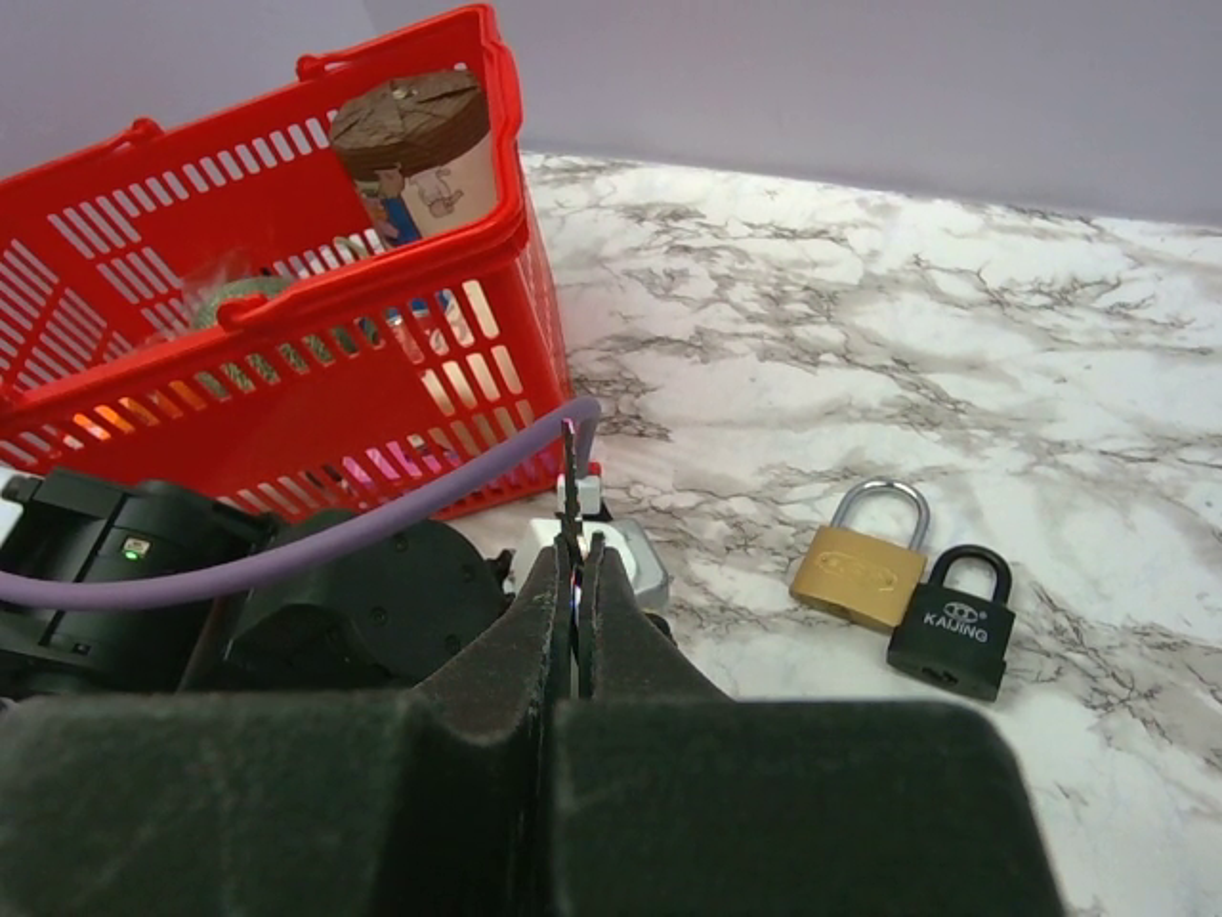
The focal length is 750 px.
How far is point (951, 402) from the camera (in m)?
0.520
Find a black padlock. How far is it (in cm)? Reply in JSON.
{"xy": [951, 635], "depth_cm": 39.6}
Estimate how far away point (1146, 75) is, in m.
0.513
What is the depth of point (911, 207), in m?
0.659
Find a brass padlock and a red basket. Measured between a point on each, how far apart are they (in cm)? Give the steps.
Brass padlock: at (860, 577), depth ~ 44.1 cm
Red basket: at (142, 211), depth ~ 61.5 cm
Difference in the image plane ~ 60.4 cm
Depth difference = 61.5 - 44.1 = 17.4 cm
Distance = sqrt(difference in the image plane**2 + depth difference**2) = sqrt(60.4**2 + 17.4**2) = 62.9 cm
